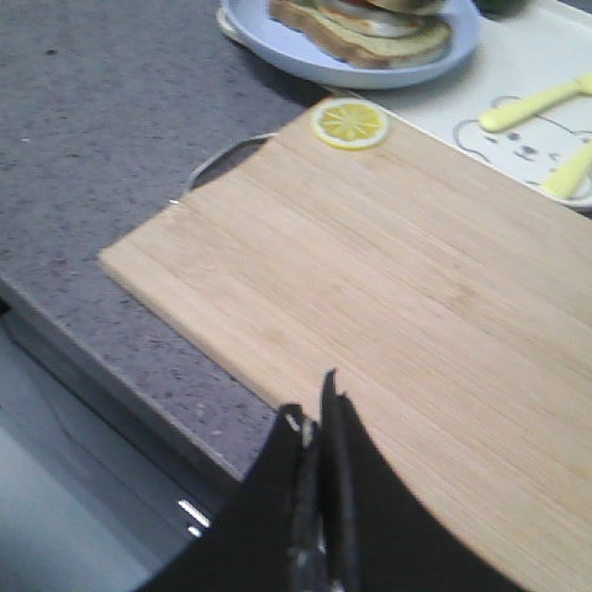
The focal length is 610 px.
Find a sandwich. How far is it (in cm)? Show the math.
Position in the image: (368, 33)
Endpoints: (305, 34), (450, 34)
Size in the image = 450 - 305 = 145 px
Actual size ≈ 12.4 cm
Distance = focal length × actual size / size in the image = 610 × 12.4 / 145 = 52.2 cm
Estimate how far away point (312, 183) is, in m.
0.419
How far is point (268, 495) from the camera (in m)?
0.081
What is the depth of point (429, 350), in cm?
33.9
